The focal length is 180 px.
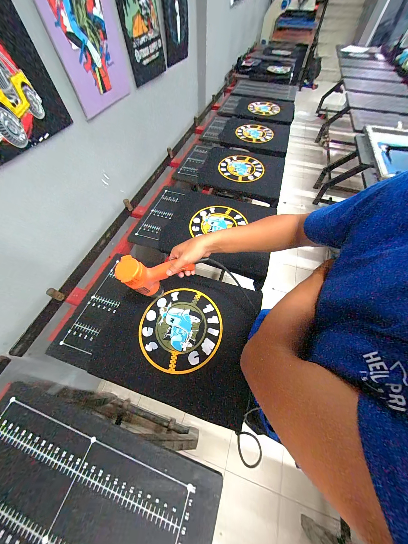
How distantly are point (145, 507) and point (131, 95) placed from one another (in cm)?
153.0

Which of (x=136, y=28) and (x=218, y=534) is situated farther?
(x=218, y=534)

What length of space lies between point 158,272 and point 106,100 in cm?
81.5

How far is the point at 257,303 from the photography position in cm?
62.2

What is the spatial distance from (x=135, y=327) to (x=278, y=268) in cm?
163.1

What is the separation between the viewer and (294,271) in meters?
1.84

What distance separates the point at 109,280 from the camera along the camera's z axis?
2.222 ft

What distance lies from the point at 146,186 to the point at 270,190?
0.71 metres

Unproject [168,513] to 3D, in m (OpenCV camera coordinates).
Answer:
(-0.075, 0.508, 0.378)

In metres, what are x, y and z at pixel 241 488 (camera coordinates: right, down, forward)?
(0.214, 1.234, 1.022)

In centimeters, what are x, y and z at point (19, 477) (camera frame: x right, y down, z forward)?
(-42.5, 47.2, 41.3)

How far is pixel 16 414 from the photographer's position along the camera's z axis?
457mm

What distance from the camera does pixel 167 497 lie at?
391 mm

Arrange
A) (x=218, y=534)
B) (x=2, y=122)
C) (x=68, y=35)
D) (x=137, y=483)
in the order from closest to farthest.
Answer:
(x=137, y=483) → (x=2, y=122) → (x=68, y=35) → (x=218, y=534)

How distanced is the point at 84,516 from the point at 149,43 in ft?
5.43

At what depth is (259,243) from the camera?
44.5cm

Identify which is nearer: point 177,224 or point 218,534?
point 177,224

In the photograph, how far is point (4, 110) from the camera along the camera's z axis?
452mm

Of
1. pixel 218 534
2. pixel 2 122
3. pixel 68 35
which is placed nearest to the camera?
pixel 2 122

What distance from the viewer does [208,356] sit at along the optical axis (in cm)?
54.0

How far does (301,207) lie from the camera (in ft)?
7.99

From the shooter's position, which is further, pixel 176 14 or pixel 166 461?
pixel 176 14

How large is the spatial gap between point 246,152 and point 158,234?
863 millimetres
